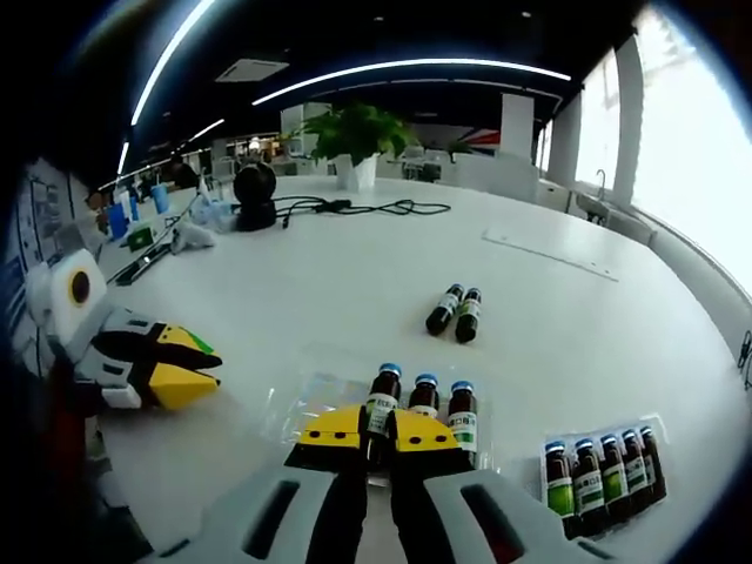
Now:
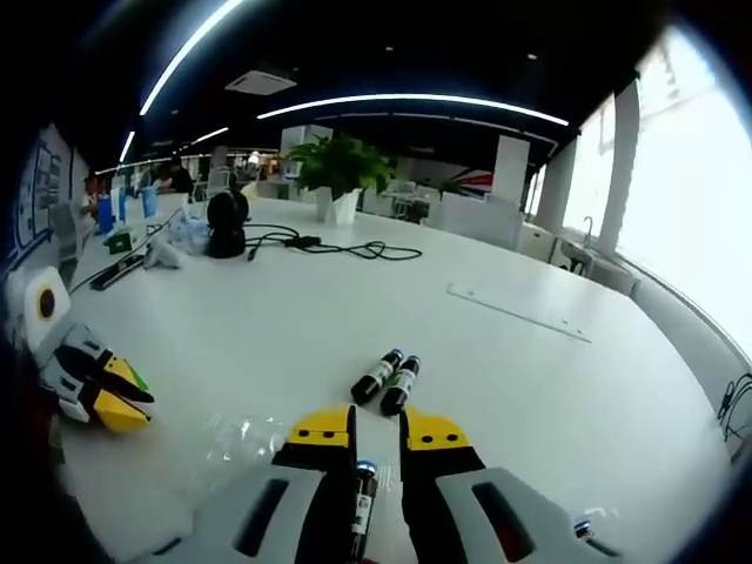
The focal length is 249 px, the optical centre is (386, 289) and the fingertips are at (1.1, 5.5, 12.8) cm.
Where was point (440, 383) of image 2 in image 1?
[500, 313]
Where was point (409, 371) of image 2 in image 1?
[474, 301]
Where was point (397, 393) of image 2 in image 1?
[469, 319]
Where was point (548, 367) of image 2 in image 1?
[586, 300]
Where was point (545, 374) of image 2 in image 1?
[585, 305]
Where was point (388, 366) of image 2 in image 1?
[454, 297]
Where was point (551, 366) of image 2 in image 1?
[586, 300]
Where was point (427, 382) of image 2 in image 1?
[488, 315]
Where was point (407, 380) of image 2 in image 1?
[474, 307]
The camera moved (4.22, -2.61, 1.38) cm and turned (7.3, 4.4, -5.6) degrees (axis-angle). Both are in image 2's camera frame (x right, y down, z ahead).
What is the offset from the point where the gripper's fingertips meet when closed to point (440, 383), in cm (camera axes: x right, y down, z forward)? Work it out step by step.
In image 1: (500, 313)
Lens distortion: too large to triangulate
Depth by eye: about 23.1 cm
Right of the camera: about 5.3 cm
Down from the camera: about 9.3 cm
Offset = (right, down, depth) - fingertips = (5.3, 9.3, 23.1) - (1.1, 5.5, 12.8) = (4.2, 3.8, 10.3) cm
Between the fingers? no
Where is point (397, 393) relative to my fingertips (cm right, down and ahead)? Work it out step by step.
In image 1: (469, 319)
Lens distortion: small
With the camera's turn undone = (469, 319) rotated by (-7.3, -4.4, 5.6) degrees = (445, 358)
Parallax in x = 445 - 397 = 48 px
Pixels from centre = 445 - 386 = 59 px
Depth = (focal length * move right - pixels from centre * move ahead) / parallax = (249 * 4.22 - 59 * 1.38) / 48 = (1050.78 - 81.42) / 48 = 969.36 / 48 = 20.2 cm
Right of the camera: about 0.9 cm
Down from the camera: about 8.9 cm
Offset = (right, down, depth) - fingertips = (0.9, 8.9, 20.2) - (1.1, 5.5, 12.8) = (-0.2, 3.4, 7.4) cm
Between the fingers? no
